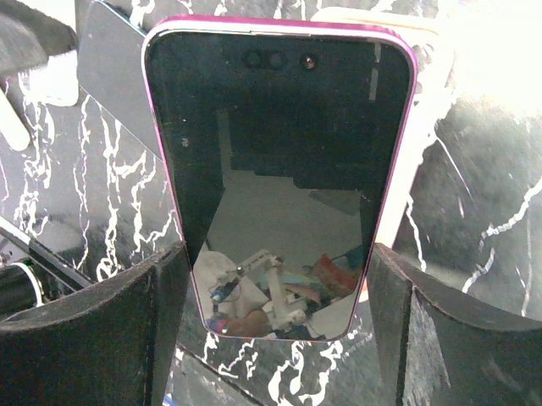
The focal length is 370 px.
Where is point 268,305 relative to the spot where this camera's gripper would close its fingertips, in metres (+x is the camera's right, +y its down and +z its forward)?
(-0.004, 0.024, 0.003)

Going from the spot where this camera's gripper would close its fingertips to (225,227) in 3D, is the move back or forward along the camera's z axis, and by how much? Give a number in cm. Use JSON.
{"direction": "back", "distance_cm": 2.1}

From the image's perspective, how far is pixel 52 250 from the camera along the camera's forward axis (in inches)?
16.19

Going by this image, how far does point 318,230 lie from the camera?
0.126 metres

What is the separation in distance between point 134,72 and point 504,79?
0.241 metres

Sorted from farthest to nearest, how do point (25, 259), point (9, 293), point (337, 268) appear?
point (25, 259) > point (9, 293) > point (337, 268)

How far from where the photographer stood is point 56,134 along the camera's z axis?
0.363 metres

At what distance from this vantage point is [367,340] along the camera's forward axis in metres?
0.222

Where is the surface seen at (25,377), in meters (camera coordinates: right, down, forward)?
(-0.038, 0.027, 0.060)

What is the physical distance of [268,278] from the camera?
5.61 inches

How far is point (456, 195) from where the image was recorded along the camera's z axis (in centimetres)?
18.0

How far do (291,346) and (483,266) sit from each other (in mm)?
139

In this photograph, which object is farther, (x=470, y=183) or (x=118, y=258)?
(x=118, y=258)

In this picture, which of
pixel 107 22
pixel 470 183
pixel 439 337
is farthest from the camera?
pixel 107 22

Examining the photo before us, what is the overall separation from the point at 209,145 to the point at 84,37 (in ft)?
0.844

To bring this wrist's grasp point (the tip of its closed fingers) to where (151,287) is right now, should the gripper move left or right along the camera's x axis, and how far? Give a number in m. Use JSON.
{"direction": "left", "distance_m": 0.038}

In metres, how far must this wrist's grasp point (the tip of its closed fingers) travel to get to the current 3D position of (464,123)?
0.110

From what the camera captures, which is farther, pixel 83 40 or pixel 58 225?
pixel 58 225

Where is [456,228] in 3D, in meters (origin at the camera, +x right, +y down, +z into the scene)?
(0.096, 0.013, 0.183)

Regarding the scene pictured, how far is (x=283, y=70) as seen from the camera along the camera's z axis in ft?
0.301

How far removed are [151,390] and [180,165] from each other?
0.066 meters

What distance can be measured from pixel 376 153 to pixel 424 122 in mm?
95

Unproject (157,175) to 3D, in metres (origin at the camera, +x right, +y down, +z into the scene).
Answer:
(-0.089, -0.022, 0.297)

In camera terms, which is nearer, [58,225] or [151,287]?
[151,287]

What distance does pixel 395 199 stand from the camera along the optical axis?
0.198 m

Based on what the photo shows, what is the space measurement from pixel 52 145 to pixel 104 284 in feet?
1.064

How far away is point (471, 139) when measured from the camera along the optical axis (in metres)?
0.172
